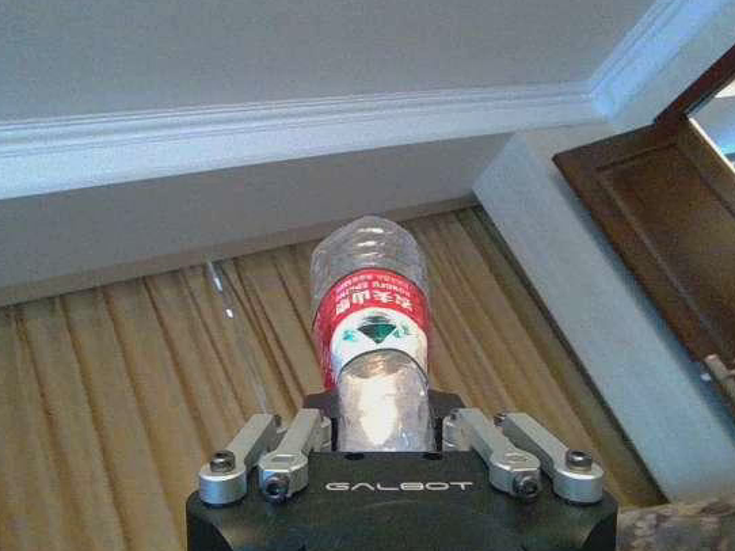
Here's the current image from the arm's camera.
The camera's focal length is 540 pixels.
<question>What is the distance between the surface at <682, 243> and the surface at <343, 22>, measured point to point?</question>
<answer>The estimated distance from the surface at <343, 22> to the surface at <682, 243> is 1.65 metres.</answer>
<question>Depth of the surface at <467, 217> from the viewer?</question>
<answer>The surface at <467, 217> sits 3.35 metres from the camera.</answer>
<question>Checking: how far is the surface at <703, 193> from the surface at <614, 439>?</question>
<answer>The segment joining the surface at <703, 193> and the surface at <614, 439> has a length of 1.29 metres.</answer>
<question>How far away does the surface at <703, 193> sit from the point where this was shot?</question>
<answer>Relative to the camera, the surface at <703, 193> sits at a depth of 2.40 metres.</answer>
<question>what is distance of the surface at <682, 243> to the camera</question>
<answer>The estimated depth of the surface at <682, 243> from the camera is 2.27 metres.</answer>
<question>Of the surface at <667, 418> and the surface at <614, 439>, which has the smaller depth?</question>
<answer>For the surface at <667, 418> versus the surface at <614, 439>, closer to the camera is the surface at <667, 418>.</answer>
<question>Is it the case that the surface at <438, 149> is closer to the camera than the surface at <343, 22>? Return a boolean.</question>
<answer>False</answer>
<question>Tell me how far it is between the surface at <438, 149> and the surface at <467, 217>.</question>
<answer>The actual distance between the surface at <438, 149> and the surface at <467, 217> is close to 1.00 metres.</answer>
